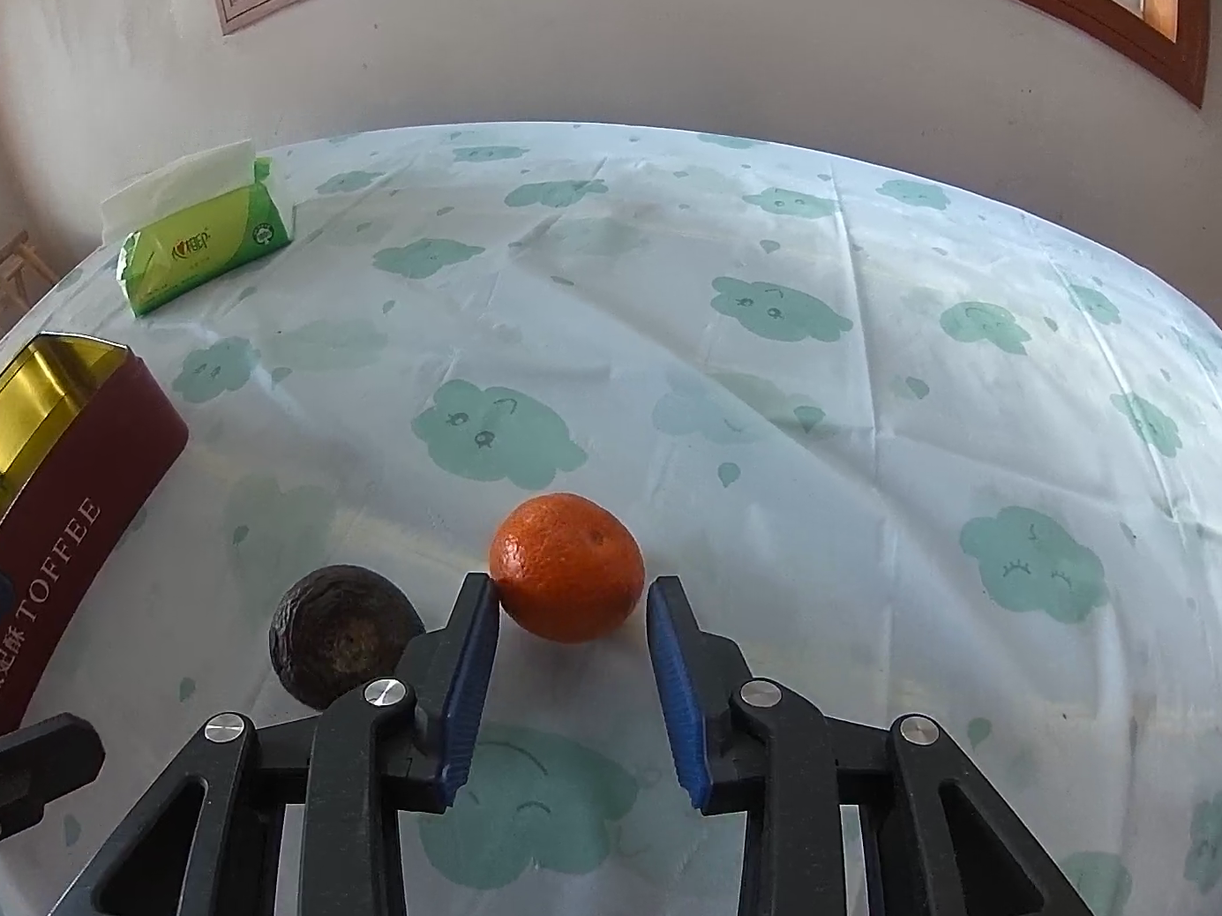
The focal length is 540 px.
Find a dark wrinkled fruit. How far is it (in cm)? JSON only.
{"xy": [344, 625], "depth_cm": 11.9}
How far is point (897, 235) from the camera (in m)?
0.275
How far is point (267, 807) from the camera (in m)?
0.062
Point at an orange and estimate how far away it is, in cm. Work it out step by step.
Position in the image: (565, 566)
Edges: (509, 513), (621, 624)
Size in pixels = √((621 - 509)² + (624 - 513)²) = 158 px
Physical size ≈ 3.8 cm
Distance = focal length · physical size / size in pixels = 540 · 3.8 / 158 = 13.0 cm
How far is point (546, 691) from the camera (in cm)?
12.9
